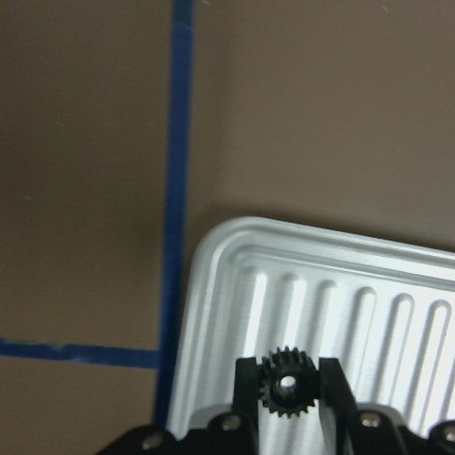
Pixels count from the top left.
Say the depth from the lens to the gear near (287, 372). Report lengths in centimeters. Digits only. 14.5
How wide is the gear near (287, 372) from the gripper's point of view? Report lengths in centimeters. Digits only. 1.9
